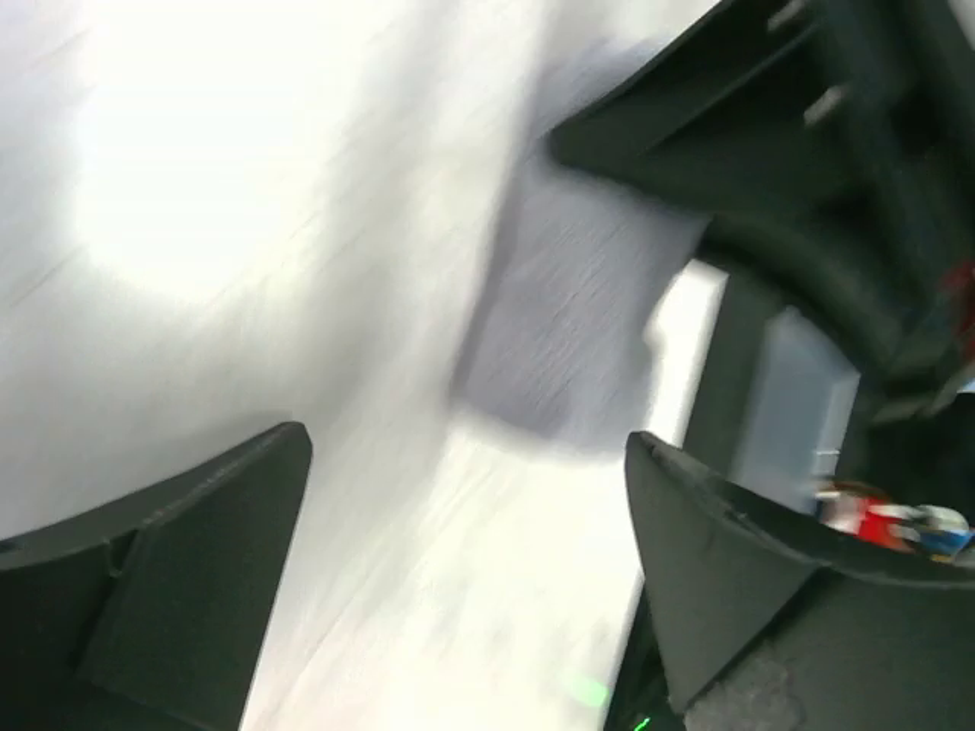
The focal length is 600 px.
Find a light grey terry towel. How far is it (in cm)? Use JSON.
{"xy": [556, 361], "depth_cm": 17.1}
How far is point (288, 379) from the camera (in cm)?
14.9
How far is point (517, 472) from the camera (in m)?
0.236
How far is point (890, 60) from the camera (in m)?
0.123
